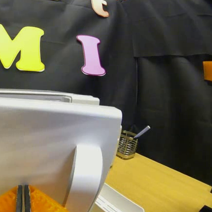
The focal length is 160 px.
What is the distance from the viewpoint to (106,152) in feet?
0.429

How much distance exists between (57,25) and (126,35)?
0.512 m

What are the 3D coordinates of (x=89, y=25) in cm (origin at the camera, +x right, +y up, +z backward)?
(-3.8, 56.7, -87.7)

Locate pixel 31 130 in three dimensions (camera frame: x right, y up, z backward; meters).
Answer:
(-0.057, -0.022, -0.109)

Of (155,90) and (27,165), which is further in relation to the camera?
(155,90)

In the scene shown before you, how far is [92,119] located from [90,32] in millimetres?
916

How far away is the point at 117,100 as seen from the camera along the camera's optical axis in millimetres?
963

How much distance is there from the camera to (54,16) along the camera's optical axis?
739 mm

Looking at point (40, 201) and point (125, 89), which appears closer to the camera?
point (40, 201)

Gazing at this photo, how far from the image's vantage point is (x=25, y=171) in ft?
0.367

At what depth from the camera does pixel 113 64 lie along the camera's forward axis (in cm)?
95.4

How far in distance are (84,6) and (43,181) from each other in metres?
1.125

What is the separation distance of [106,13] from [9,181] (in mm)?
1210

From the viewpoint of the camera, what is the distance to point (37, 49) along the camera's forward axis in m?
0.672

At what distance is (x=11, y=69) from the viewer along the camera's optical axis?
587mm

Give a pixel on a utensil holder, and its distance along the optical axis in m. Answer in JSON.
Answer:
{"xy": [127, 144], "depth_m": 0.567}

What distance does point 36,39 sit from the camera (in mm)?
667

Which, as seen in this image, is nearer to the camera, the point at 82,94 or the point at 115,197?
the point at 115,197
